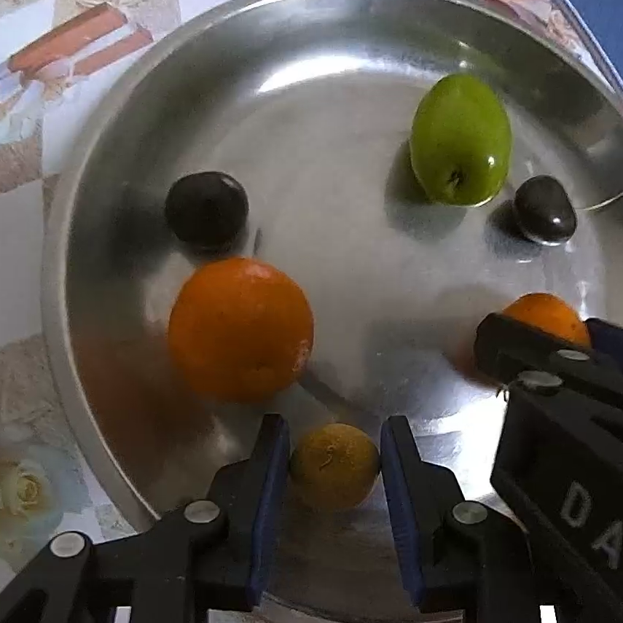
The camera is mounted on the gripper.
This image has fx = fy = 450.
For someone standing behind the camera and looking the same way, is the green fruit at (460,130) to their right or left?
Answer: Right.
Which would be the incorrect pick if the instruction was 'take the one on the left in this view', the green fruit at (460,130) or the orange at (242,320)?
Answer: The green fruit.
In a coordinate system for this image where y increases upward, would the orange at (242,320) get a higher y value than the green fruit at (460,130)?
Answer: No.
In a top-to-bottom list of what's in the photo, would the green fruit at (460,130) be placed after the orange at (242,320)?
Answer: No.
